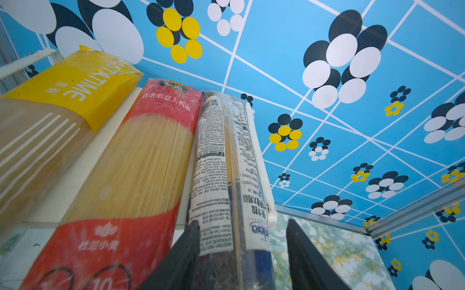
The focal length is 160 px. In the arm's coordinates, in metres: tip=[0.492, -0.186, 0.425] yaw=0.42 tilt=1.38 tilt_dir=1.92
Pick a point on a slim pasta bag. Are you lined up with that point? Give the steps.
Slim pasta bag: pixel (109, 245)
Spot straight below the gripper: (221, 252)
Offset right in the picture ≈ -0.069 m
Offset up in the picture ≈ -0.005 m, ignoring height (the point only appears above the landing spot because of the viewpoint)
Picture right, in the arm's axes = (cos(yaw), sin(yaw)) = (cos(0.42), sin(0.42)) = (0.913, 0.408)
Picture up, in the arm's axes = (-sin(yaw), cos(yaw)) = (-0.408, 0.913)
Move = offset right · picture right + offset up · picture up = -0.069 · (0.913, 0.408) + (-0.005) · (-0.408, 0.913) = (-0.061, -0.033) m
New position = tip + move = (0.492, -0.186) + (-0.061, -0.033) = (0.431, -0.219) m
Length of the move = √((-0.061)² + (-0.033)²) = 0.069 m
Lined up (within 0.02 m)? 0.069 ≥ 0.02, so no
